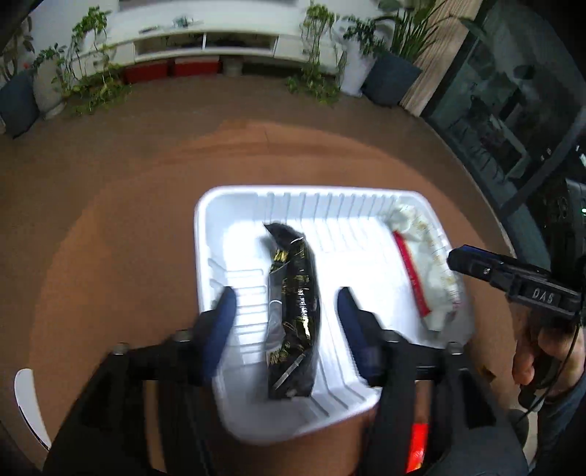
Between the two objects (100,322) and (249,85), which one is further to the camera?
(249,85)

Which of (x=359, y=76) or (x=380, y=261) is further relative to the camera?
(x=359, y=76)

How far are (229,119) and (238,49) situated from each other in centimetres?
65.3

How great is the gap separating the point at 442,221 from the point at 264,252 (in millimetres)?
295

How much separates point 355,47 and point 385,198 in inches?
67.28

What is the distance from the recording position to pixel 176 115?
3.149ft

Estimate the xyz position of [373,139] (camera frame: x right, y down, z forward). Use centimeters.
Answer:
(55.3, -60.9, 128.0)

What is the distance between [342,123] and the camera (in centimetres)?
126.8

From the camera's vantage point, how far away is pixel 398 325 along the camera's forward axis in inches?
7.43

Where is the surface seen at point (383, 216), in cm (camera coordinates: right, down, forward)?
(11.9, -2.4, 26.2)

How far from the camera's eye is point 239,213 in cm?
19.3

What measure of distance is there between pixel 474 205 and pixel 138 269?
205.8cm

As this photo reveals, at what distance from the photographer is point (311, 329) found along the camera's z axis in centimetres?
12.7

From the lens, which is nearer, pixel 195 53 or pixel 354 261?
pixel 354 261

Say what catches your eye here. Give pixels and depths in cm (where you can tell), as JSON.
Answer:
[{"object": "white ribbed tray", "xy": [226, 204], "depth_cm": 18.1}, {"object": "red packet", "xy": [417, 450]}, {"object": "brown table", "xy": [109, 238], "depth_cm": 17.3}, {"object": "black snack packet", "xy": [293, 307], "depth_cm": 13.5}]

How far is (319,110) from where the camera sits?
1285mm

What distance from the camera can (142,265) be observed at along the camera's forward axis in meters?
0.17

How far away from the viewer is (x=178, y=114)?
0.97 m
